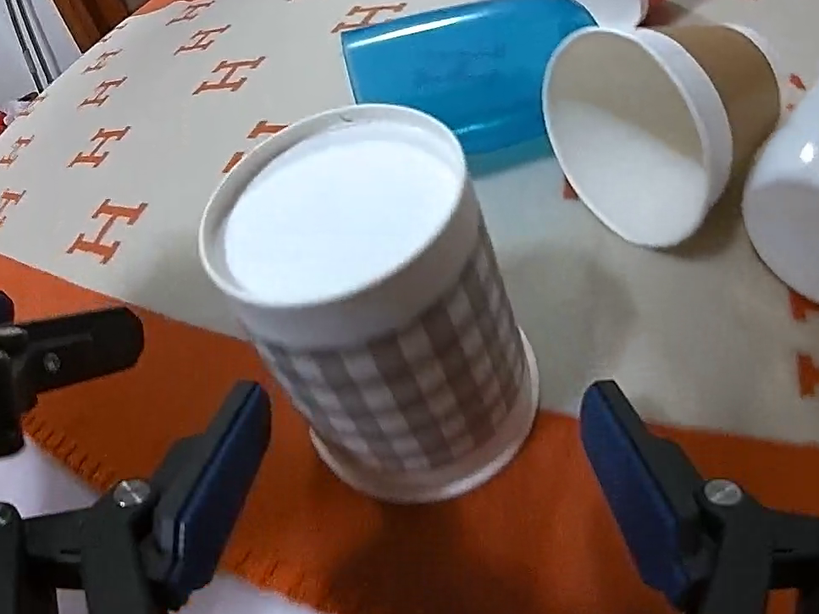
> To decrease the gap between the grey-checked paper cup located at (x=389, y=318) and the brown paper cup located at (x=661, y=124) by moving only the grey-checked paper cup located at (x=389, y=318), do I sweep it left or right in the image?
right
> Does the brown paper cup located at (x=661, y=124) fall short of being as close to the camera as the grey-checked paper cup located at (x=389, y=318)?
yes
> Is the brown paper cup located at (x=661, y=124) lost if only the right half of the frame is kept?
no
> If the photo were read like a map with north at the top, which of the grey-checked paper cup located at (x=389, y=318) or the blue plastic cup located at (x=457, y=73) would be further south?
the grey-checked paper cup
